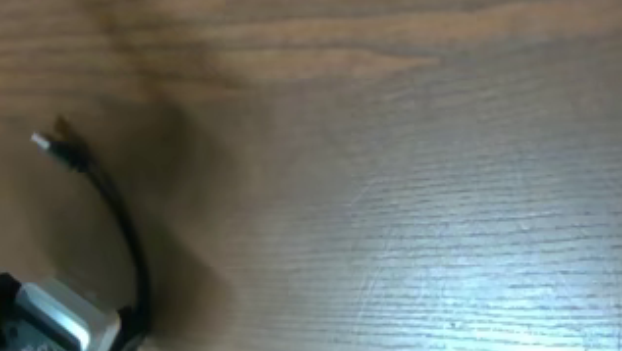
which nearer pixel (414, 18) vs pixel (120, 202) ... pixel (414, 18)
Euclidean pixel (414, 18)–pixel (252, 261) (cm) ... 15.9
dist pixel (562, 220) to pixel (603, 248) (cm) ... 2.1
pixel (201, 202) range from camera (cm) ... 36.6
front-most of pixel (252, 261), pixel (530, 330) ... pixel (530, 330)
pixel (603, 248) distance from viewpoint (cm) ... 27.3
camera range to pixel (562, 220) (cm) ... 27.9
